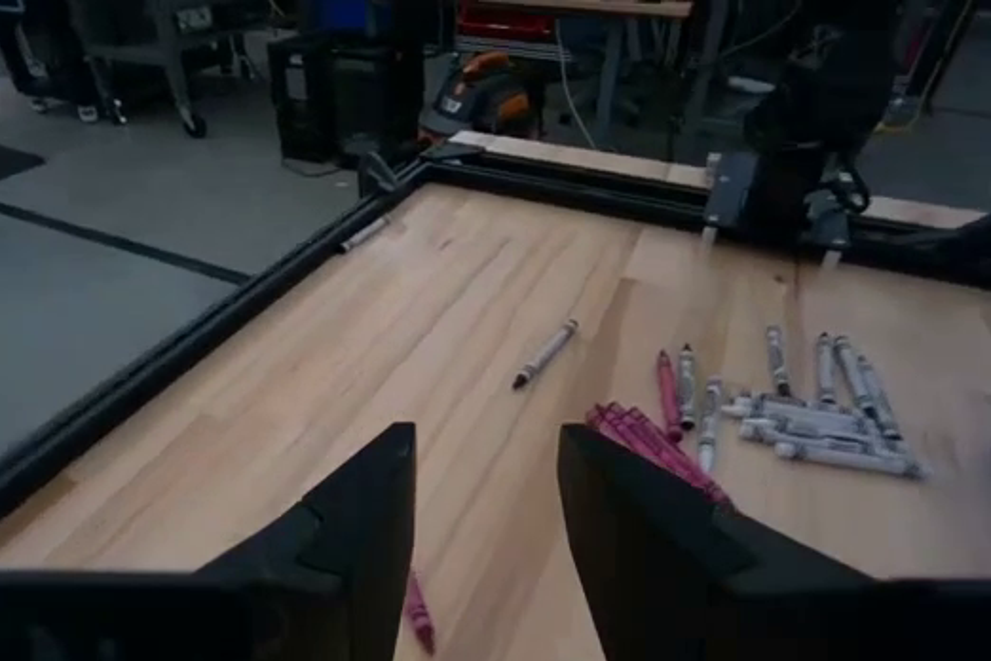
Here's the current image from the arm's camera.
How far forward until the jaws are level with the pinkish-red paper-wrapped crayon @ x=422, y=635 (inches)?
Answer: 4.8 in more.
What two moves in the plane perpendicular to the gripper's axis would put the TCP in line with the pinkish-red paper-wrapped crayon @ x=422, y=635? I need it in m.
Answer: Move the gripper 0.017 m left and 0.163 m down.
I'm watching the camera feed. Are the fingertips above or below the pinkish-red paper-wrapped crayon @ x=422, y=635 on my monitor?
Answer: The fingertips appear above the pinkish-red paper-wrapped crayon @ x=422, y=635 in the photo.
